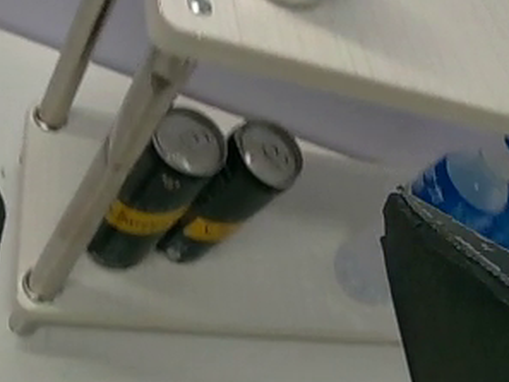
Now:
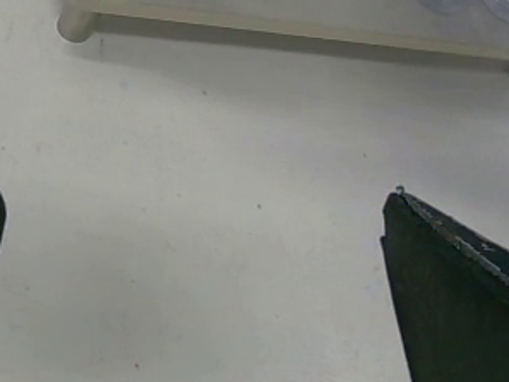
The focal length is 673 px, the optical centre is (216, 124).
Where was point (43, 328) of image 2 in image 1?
out of view
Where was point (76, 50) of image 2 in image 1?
[23, 343]
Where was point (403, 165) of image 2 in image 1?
out of view
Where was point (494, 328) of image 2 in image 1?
on the gripper
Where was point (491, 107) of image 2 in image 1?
out of view
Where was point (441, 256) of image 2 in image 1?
on the gripper
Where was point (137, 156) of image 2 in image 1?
out of view
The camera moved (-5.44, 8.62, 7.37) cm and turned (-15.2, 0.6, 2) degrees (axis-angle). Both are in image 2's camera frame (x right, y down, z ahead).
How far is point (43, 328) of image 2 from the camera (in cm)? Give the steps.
Match in image 1: out of view, so can't triangulate
Estimated depth ~ 38.8 cm
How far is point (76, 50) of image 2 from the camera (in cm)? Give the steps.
Match in image 1: (23, 343)
Lens distortion: small
Corrected for the turn = (23, 343) rotated by (15.2, -0.6, -2) degrees = (29, 164)
Parallax in y = 164 - 50 = 114 px
Pixels from centre = 164 - 124 = 40 px
Depth = (focal length * move down - pixels from centre * move ahead) / parallax = (673 * 8.62 - 40 * 7.37) / 114 = (5801.26 - 294.8) / 114 = 5506.46 / 114 = 48.3 cm
